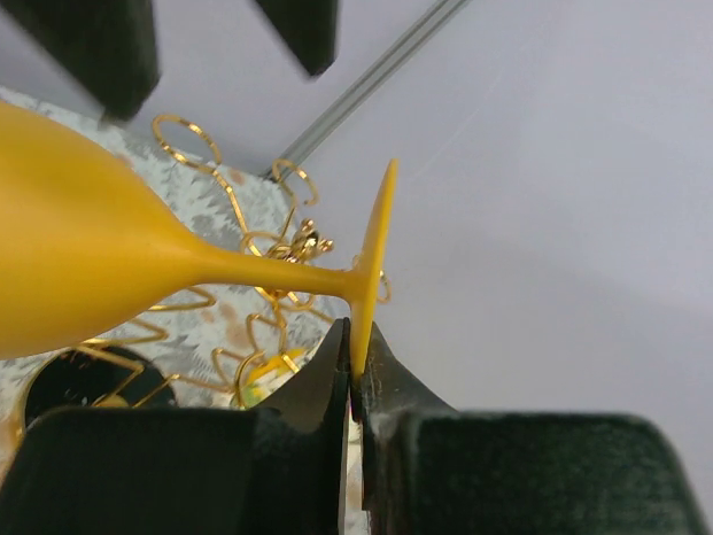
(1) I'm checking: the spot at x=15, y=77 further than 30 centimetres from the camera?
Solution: yes
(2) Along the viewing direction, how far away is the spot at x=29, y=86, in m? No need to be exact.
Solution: about 0.63 metres
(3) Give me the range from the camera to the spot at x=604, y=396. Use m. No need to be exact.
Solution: about 0.61 metres
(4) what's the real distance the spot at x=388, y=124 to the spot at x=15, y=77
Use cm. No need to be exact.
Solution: about 59 centimetres
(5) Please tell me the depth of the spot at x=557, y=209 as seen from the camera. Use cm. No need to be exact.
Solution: about 67 centimetres
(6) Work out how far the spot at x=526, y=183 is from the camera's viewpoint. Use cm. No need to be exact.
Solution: about 70 centimetres
